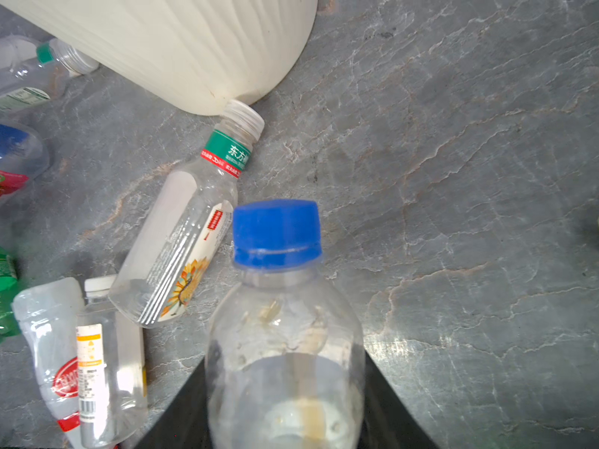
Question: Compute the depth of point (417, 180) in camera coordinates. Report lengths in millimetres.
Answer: About 230 millimetres.

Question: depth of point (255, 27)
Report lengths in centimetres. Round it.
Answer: Somewhere near 18 centimetres.

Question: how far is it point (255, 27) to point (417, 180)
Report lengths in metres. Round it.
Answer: Straight line: 0.18 metres.

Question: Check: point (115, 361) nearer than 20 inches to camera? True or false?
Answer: true

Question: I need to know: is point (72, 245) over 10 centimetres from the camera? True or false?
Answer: true

